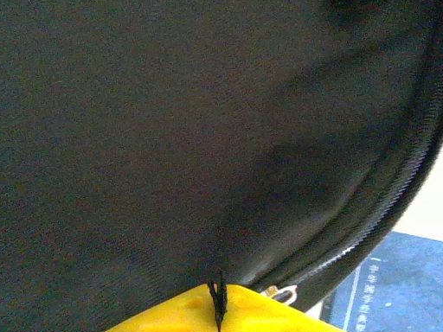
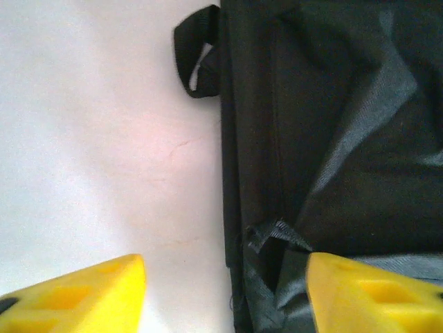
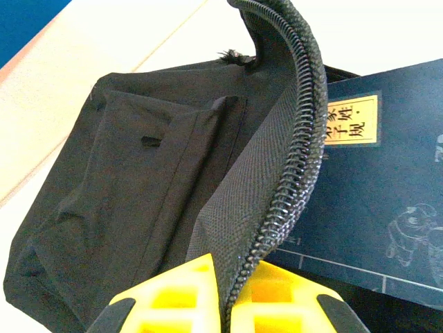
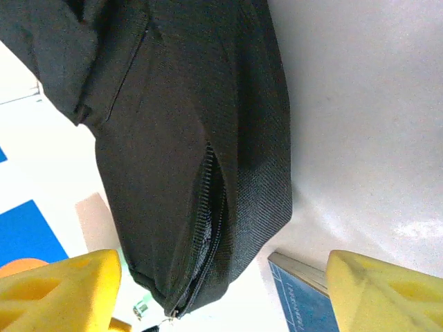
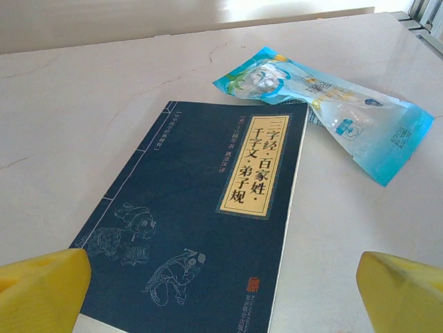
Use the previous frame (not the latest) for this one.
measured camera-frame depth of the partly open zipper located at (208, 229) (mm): 113
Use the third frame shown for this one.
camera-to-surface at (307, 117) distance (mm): 75
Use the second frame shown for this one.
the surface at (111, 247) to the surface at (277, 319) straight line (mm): 125
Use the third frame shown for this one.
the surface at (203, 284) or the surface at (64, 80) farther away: surface at (64, 80)
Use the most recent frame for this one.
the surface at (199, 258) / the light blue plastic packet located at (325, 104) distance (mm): 159
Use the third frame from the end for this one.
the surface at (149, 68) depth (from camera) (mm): 473
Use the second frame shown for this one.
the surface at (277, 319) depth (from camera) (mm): 168
